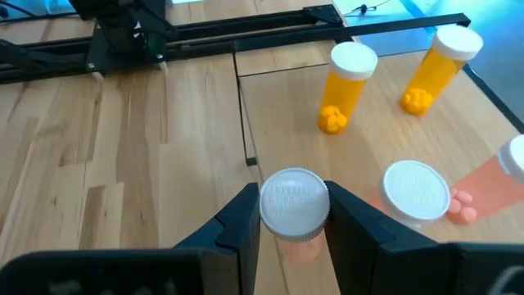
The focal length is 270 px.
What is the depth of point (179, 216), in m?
0.310
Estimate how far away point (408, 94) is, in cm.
20.2
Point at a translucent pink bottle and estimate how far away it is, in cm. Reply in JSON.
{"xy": [293, 192], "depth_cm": 9.7}
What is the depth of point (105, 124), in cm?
38.3
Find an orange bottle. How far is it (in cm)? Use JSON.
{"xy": [354, 61], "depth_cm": 14.8}
